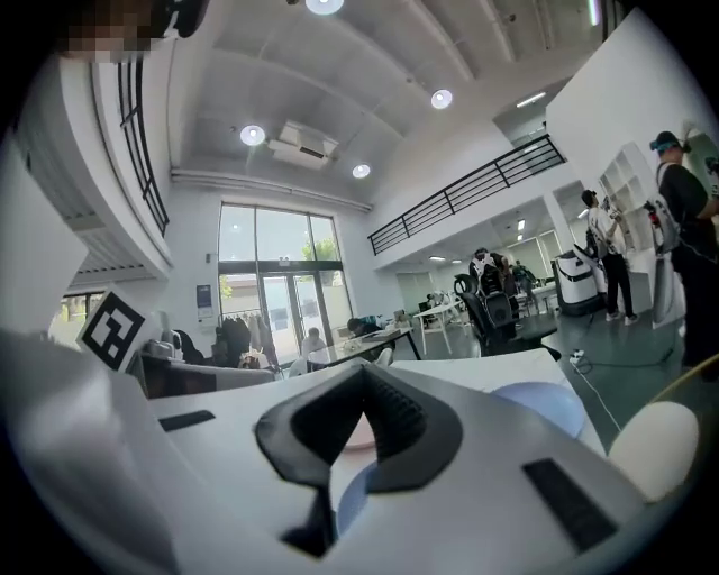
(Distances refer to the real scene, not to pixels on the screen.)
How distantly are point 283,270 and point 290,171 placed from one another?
10.066 feet

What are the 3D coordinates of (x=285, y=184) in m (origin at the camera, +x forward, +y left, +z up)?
(4.030, 2.202, 2.750)

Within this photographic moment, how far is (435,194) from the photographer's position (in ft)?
13.73

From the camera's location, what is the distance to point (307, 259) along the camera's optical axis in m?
4.75

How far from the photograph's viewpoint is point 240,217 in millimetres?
3710

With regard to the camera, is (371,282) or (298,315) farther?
(371,282)

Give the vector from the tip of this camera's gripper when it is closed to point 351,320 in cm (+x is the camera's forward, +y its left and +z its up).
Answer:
(251.8, 22.6, -51.6)

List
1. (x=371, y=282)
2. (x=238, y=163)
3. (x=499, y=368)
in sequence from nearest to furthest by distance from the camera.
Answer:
1. (x=499, y=368)
2. (x=238, y=163)
3. (x=371, y=282)

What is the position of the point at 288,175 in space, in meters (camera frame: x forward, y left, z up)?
(4.260, 2.297, 3.218)

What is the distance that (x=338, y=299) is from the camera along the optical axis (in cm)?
509.0

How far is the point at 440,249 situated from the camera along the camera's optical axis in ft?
17.01

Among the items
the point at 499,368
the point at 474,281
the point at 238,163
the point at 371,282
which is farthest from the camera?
the point at 371,282

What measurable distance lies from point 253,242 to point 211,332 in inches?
94.38

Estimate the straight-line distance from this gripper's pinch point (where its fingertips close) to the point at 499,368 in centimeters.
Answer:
63.8

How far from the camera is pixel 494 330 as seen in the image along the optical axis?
892 millimetres

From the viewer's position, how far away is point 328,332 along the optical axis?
4574mm

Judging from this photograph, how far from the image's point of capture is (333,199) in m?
5.19

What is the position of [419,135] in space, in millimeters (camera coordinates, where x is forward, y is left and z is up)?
(4132, -1664, 4637)

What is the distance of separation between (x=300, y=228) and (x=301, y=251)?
764 mm

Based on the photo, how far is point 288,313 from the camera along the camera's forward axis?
404.1 cm

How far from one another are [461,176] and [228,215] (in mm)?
6122

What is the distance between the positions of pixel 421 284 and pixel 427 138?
5.80m

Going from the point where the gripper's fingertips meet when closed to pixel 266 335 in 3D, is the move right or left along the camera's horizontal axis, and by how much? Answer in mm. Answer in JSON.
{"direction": "left", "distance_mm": 2050}

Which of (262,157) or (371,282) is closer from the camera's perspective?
(262,157)

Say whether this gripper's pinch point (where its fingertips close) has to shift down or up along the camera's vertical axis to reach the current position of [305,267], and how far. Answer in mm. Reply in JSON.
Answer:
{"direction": "up", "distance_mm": 520}

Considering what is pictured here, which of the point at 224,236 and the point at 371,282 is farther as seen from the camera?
the point at 371,282

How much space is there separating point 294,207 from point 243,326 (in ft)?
11.86
